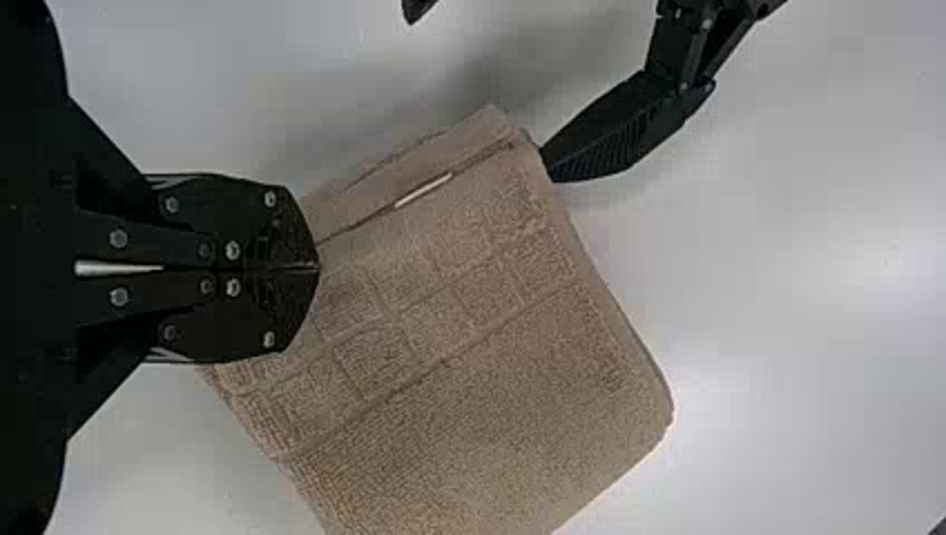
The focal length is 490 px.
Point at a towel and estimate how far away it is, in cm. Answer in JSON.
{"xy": [460, 404], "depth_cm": 23.0}
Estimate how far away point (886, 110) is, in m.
0.39
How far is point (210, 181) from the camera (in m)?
0.14
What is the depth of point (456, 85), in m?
0.25
